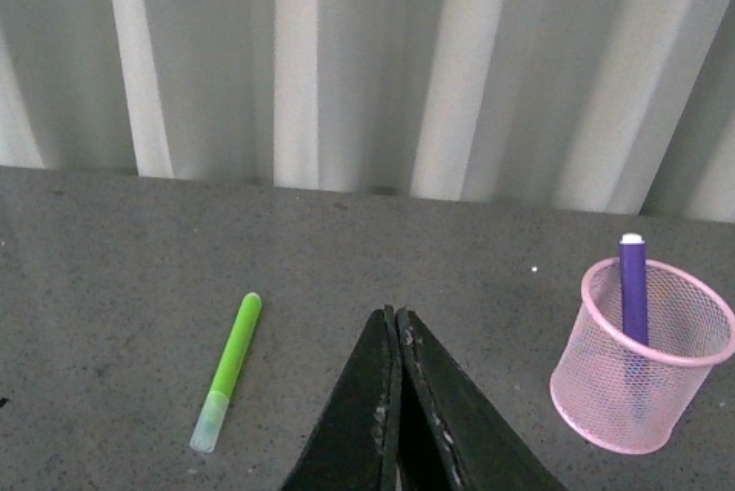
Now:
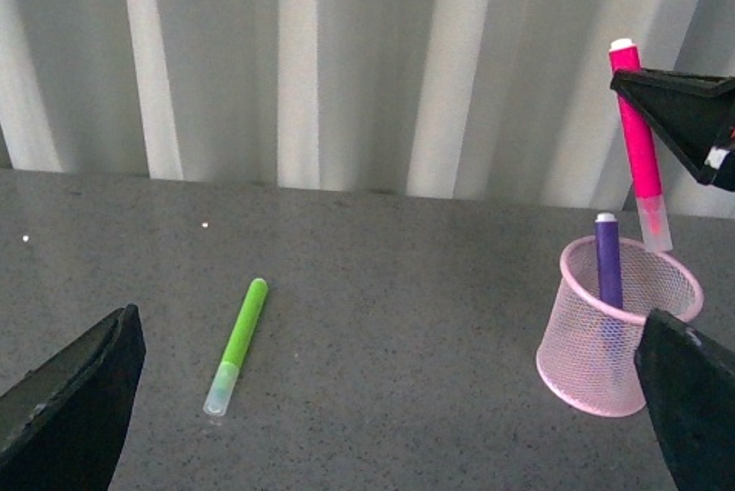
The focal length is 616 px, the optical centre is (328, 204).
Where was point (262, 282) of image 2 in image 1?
[255, 296]
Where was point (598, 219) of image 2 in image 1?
[624, 240]
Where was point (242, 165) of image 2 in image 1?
[236, 162]
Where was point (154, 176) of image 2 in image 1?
[142, 173]
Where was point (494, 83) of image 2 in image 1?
[507, 80]
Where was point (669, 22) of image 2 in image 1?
[700, 17]
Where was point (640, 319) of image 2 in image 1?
[669, 358]
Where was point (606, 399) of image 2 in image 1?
[627, 435]
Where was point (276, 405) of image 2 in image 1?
[268, 440]
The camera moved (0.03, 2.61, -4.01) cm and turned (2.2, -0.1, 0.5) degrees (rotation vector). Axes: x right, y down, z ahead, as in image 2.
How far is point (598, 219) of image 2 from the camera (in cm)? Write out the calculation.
In image 1: (624, 240)
Lens distortion: small
Corrected for the turn = (624, 240) rotated by (-2.2, 0.1, -0.5) degrees = (627, 261)
Shift in y = 261 - 219 = 42 px
Pixels from centre = 261 - 204 = 57 px
Depth = (focal length * move down - pixels from centre * move ahead) / shift = (616 * 2.61 - 57 * (-4.01)) / 42 = (1607.76 - (-228.57)) / 42 = 1836.33 / 42 = 43.7 cm
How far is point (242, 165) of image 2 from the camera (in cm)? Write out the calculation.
In image 1: (236, 162)
Lens distortion: small
Corrected for the turn = (236, 162) rotated by (-2.2, 0.1, -0.5) degrees = (237, 187)
Shift in y = 187 - 165 = 22 px
Pixels from centre = 187 - 204 = -17 px
Depth = (focal length * move down - pixels from centre * move ahead) / shift = (616 * 2.61 - (-17) * (-4.01)) / 22 = (1607.76 - 68.17) / 22 = 1539.59 / 22 = 70.0 cm
